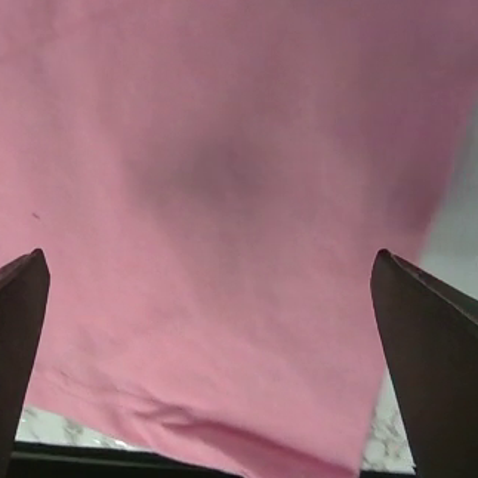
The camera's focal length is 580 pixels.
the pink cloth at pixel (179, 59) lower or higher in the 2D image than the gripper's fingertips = higher
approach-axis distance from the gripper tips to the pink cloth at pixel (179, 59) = 49 millimetres
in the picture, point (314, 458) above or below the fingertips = below
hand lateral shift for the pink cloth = 7 millimetres left
